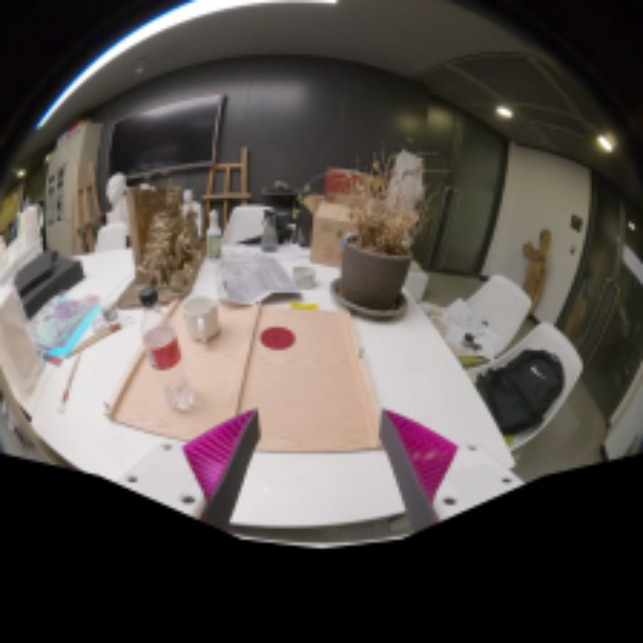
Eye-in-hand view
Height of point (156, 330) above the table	191 mm
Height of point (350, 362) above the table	0 mm
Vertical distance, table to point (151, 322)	203 mm
